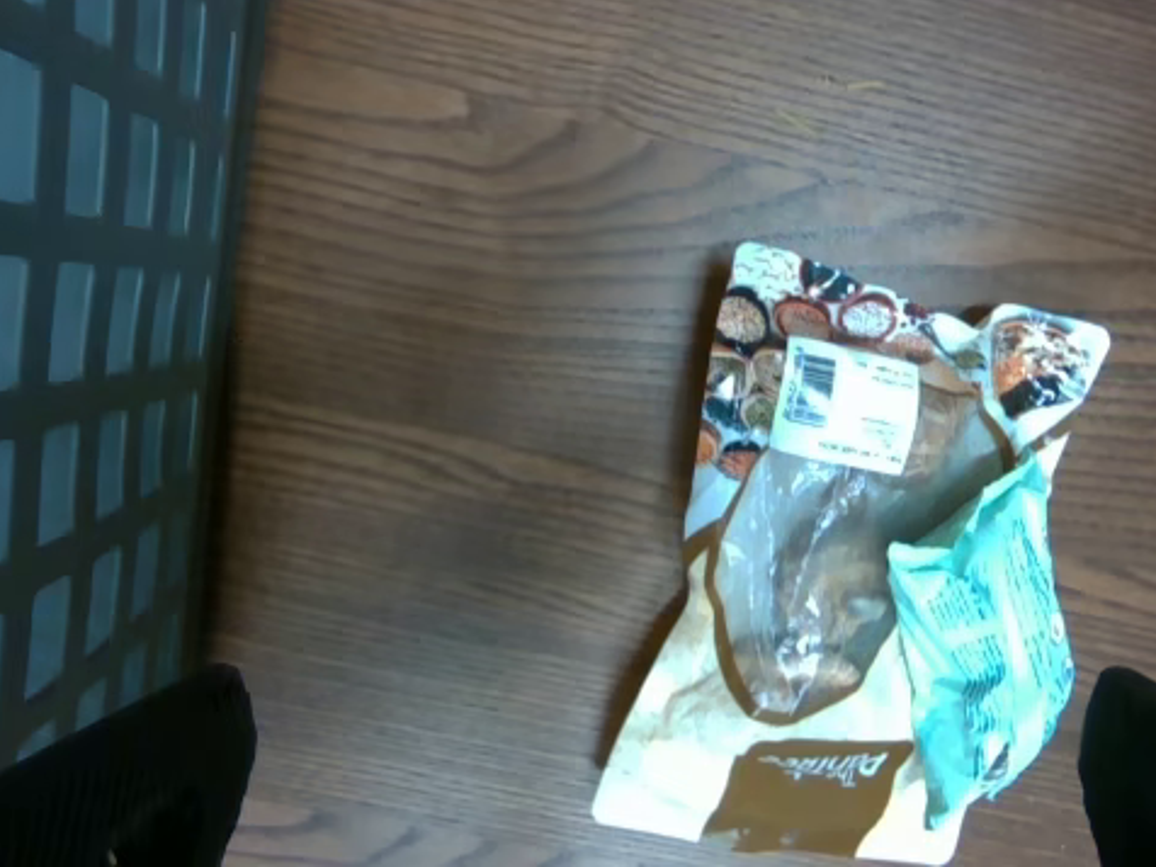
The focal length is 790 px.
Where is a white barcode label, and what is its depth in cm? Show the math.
Pixel: (843, 421)
Edges: (780, 392), (914, 419)
Apparent span = sqrt((914 - 780)^2 + (419 - 392)^2) = 137 px
Physical span ≈ 4.9 cm
Depth = focal length * physical span / apparent span = 790 * 4.9 / 137 = 28.3 cm
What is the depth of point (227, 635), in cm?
30.7
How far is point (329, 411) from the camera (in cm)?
29.6
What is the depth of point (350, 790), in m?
0.318
